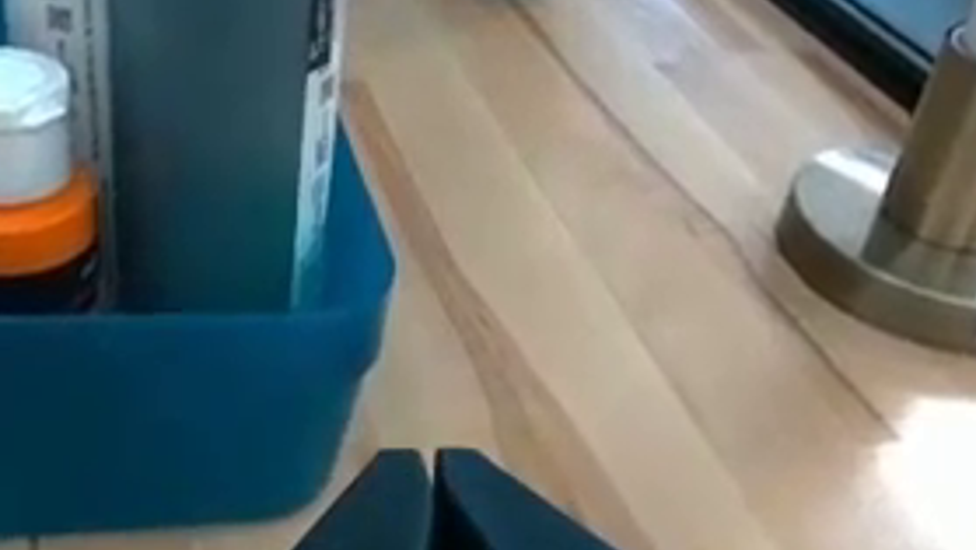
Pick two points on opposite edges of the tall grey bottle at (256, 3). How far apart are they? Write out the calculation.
Actual span: about 4.6 cm
Opposite edges: (110, 3), (344, 3)
Apparent span = 344 - 110 = 234 px
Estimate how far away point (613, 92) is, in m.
0.47
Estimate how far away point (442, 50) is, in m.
0.49
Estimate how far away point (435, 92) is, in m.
0.46
